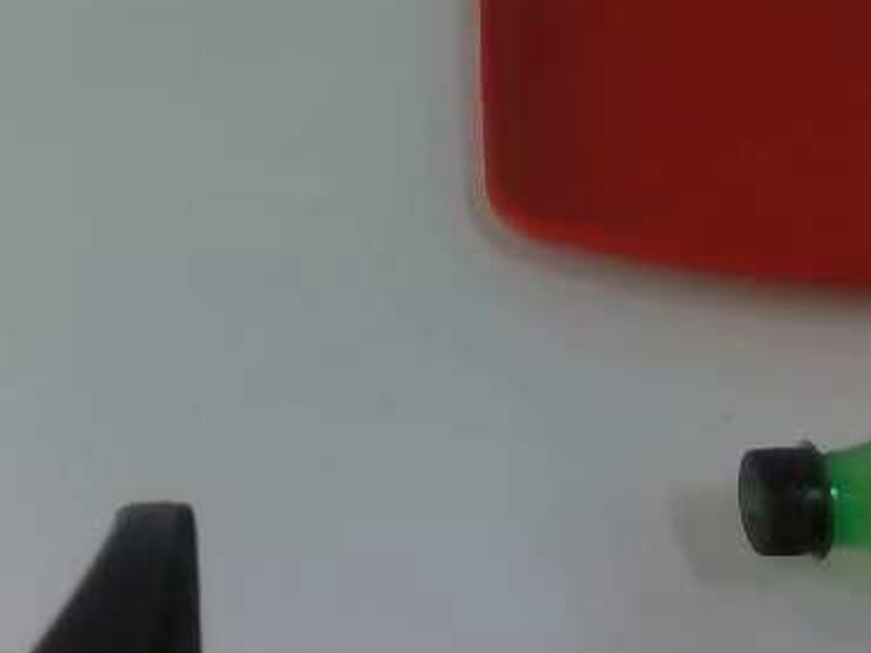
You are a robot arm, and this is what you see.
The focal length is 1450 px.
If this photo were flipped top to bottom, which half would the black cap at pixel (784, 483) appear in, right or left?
right
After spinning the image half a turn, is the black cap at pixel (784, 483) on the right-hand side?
no
